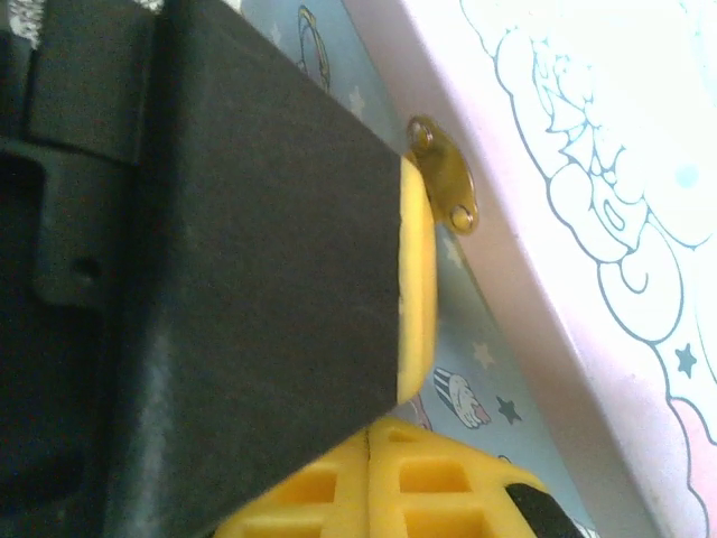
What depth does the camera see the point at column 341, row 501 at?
roughly 6.0cm
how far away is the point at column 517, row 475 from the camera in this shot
roughly 6.5cm
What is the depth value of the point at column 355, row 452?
roughly 7.3cm
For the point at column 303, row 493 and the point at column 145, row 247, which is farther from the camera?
the point at column 303, row 493
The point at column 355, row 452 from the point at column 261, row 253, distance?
roughly 4.2cm
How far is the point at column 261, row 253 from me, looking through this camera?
roughly 4.8cm
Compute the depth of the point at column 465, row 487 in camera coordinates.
roughly 6.6cm
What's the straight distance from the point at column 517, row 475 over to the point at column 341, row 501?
roughly 2.7cm
